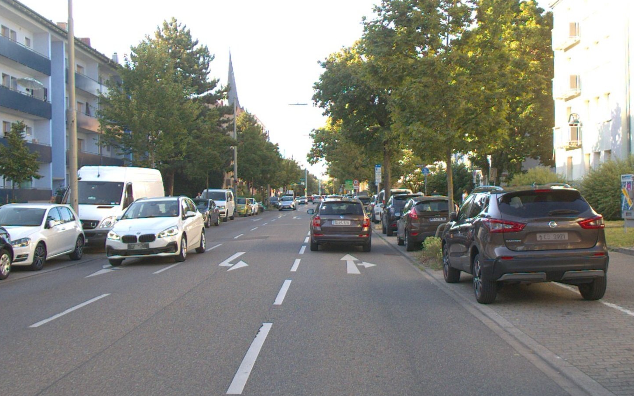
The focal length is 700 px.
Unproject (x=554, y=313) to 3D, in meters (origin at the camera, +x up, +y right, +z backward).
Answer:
(-1.40, 3.02, -8.86)

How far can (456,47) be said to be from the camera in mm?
17199

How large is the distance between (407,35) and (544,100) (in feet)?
105

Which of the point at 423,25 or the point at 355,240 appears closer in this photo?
the point at 423,25

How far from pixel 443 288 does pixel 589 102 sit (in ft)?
97.5

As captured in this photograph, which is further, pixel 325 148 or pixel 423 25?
pixel 325 148

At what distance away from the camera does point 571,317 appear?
851 centimetres

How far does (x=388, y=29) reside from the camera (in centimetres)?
1633

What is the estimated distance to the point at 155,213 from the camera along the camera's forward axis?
19.3 meters

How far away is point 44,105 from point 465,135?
36.1 m

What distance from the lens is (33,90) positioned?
45294 millimetres

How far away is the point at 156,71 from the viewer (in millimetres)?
28360

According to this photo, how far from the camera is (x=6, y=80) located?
44093mm

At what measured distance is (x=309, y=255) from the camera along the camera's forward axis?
18442 millimetres

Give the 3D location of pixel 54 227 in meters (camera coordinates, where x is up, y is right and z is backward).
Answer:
(-0.67, -6.35, -17.31)

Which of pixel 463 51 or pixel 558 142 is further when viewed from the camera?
pixel 558 142

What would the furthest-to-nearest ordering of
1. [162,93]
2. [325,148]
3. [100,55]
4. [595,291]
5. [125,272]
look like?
[325,148]
[100,55]
[162,93]
[125,272]
[595,291]

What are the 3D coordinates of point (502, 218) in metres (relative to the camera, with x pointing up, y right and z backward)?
(-0.26, 2.53, -9.52)

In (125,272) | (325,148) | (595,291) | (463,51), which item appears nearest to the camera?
(595,291)

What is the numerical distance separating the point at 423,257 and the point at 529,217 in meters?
7.95

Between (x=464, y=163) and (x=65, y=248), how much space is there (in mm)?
45525

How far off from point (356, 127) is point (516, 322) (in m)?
24.8

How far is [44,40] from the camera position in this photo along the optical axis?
1873 inches
